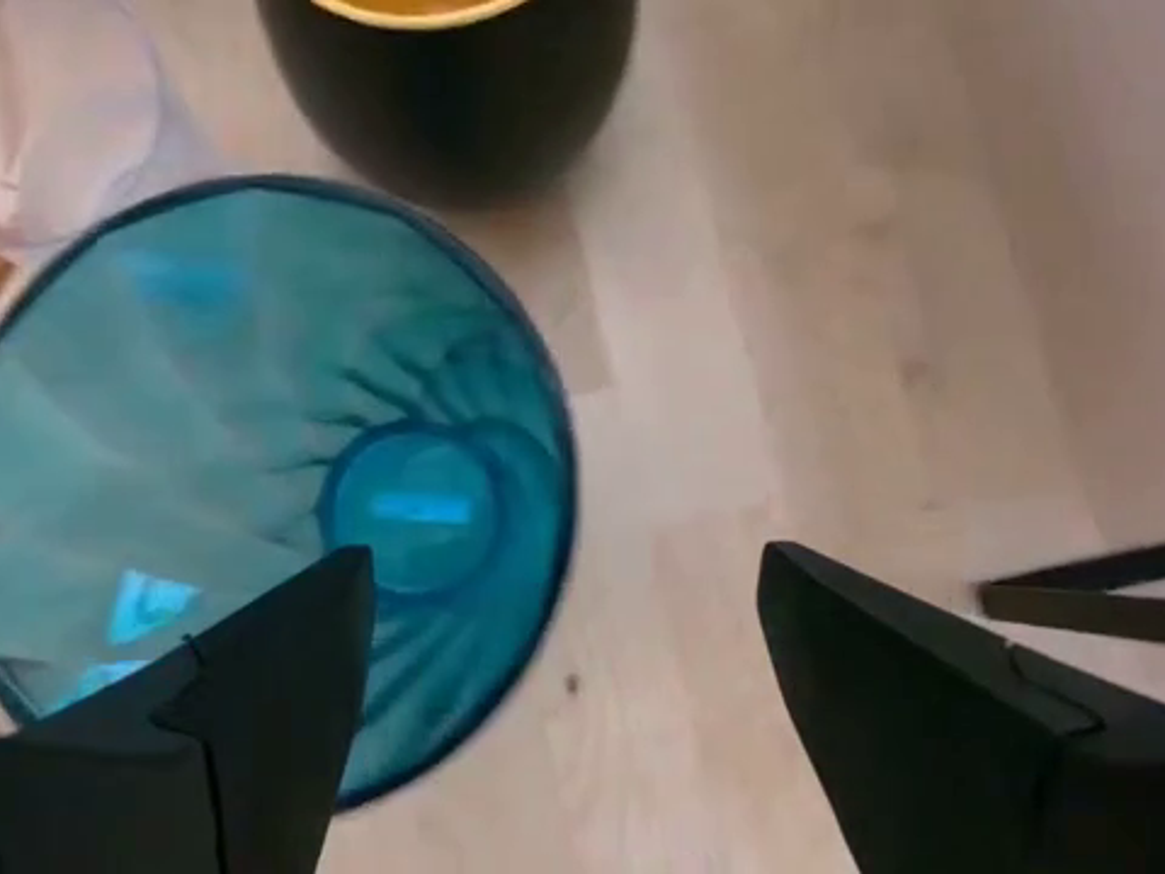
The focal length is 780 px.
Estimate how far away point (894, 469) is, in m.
0.25
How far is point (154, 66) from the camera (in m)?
0.28
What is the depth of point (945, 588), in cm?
24.5
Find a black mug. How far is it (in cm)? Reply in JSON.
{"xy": [455, 98], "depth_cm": 18.6}
